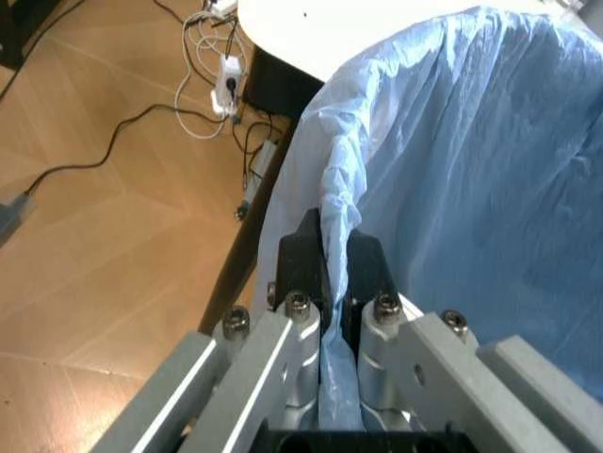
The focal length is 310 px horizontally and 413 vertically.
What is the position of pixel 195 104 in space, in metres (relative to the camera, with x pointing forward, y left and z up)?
(1.186, 0.404, 0.357)

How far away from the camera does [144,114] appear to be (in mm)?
1076

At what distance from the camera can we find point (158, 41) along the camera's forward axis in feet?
4.059

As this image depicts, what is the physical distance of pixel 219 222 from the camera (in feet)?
3.359

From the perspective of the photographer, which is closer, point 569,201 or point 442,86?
point 442,86

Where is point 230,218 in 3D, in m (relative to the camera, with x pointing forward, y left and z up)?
(1.045, 0.236, 0.022)

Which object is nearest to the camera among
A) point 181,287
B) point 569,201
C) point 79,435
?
point 569,201

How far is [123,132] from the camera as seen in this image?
1014 millimetres

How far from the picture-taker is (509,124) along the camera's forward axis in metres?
0.183

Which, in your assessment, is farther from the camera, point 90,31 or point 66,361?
point 90,31

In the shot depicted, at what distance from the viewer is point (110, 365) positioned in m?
0.743

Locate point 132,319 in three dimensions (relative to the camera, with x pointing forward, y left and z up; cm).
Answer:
(80.4, 44.2, -18.4)

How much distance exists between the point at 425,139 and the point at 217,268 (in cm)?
85.4

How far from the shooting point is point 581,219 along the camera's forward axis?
0.187 m

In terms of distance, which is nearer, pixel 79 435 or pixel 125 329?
pixel 79 435

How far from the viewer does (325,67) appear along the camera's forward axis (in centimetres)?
23.3

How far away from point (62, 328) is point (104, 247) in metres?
0.183

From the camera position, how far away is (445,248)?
214 mm

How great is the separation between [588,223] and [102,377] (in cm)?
89.0

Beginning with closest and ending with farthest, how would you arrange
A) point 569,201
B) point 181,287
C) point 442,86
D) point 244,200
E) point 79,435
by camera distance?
point 442,86 → point 569,201 → point 79,435 → point 181,287 → point 244,200

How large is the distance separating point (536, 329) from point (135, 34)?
56.26 inches

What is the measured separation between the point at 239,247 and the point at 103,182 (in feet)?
2.233

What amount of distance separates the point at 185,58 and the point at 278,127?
43.6 centimetres
